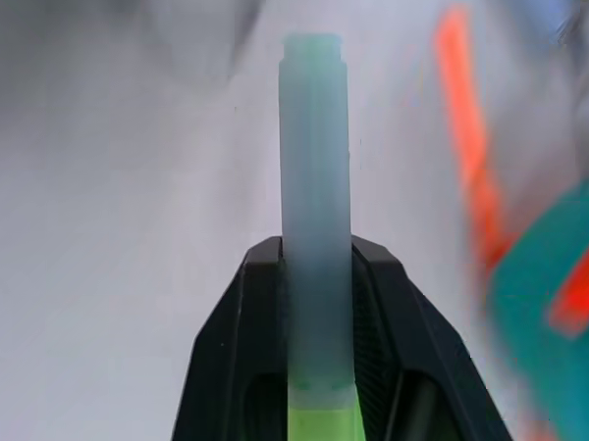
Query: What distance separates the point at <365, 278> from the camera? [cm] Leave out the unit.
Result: 7.6
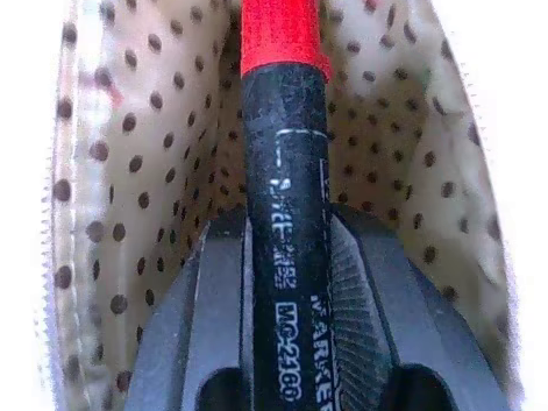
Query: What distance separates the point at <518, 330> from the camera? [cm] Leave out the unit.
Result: 7.4
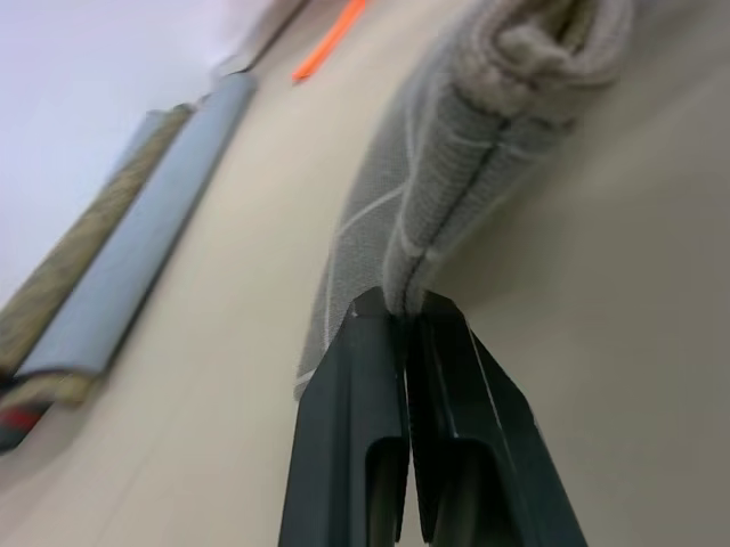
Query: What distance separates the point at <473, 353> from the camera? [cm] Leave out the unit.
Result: 6.9
